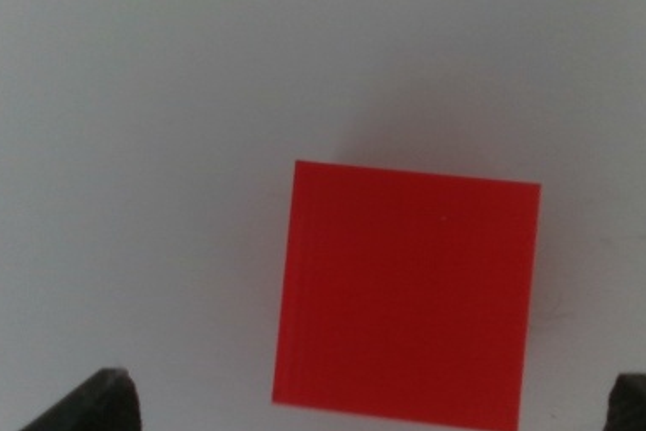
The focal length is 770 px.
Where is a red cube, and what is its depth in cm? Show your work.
Pixel: (406, 296)
Opposite edges: (284, 285), (528, 309)
Apparent size = √((528 - 284)² + (309 - 285)²) = 245 px
Physical size ≈ 5.0 cm
Distance = focal length · physical size / apparent size = 770 · 5.0 / 245 = 15.7 cm
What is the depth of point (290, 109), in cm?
21.1
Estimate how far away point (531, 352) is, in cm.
20.4
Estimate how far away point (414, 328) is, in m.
0.155
